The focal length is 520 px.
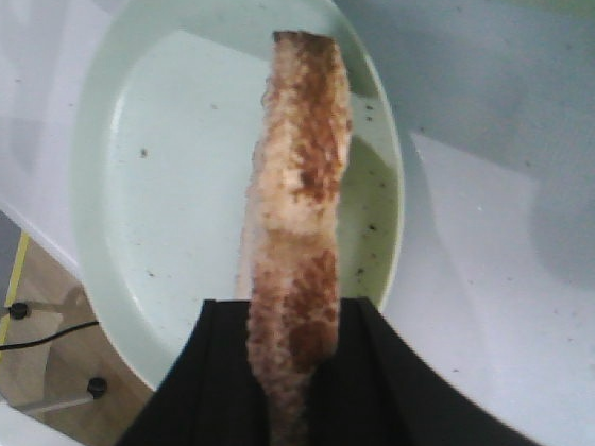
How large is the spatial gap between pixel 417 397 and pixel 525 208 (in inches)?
4.19

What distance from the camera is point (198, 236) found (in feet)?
0.798

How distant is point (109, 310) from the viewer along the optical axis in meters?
0.261

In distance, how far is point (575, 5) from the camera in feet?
0.376

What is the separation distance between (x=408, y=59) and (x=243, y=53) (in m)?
0.074

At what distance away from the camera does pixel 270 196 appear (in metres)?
0.086

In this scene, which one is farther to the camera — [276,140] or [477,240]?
[477,240]

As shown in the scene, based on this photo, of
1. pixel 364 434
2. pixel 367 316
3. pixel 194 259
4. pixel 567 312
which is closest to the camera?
pixel 364 434

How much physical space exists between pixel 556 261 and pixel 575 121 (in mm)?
42

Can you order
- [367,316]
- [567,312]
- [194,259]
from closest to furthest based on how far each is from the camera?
[367,316], [567,312], [194,259]

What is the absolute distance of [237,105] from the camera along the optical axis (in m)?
0.225

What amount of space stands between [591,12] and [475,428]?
0.303ft

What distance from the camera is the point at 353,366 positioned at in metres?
0.092

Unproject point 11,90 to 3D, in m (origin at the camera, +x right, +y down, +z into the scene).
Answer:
(-0.192, -0.089, 0.344)

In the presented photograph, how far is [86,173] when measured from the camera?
27.2 centimetres

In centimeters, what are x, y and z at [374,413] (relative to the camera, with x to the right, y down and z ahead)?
(1.2, 2.9, 8.3)

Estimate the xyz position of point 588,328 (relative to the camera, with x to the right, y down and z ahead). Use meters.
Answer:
(0.086, 0.031, 0.161)

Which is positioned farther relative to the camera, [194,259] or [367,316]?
[194,259]

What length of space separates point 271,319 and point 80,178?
218 millimetres

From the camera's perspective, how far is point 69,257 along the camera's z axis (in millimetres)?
316

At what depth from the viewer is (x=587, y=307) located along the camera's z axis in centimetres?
16.1

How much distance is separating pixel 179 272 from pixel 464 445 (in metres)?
0.196

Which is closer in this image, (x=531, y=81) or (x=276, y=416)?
(x=276, y=416)
